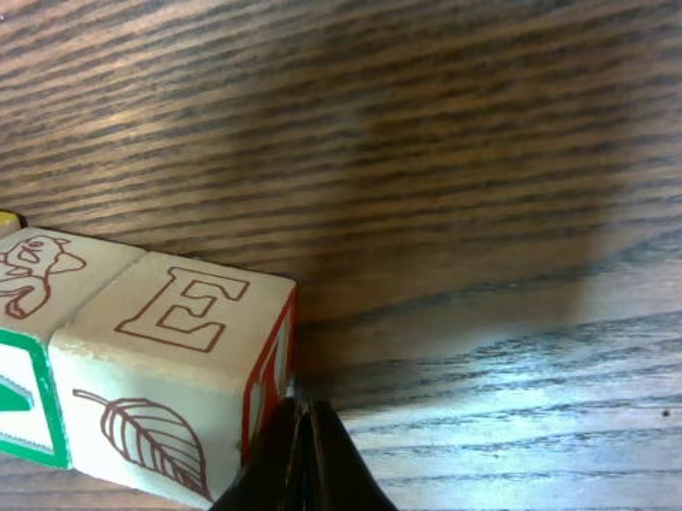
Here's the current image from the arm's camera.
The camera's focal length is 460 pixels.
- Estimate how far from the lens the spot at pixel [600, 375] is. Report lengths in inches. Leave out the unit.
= 3.3
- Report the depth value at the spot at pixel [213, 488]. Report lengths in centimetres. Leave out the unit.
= 7.2
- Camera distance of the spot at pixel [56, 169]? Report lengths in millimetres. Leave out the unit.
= 86
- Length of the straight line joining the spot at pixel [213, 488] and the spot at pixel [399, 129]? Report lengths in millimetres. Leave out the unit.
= 64
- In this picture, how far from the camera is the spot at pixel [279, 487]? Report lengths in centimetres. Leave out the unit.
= 6.0
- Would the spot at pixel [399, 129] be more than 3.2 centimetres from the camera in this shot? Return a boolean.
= True
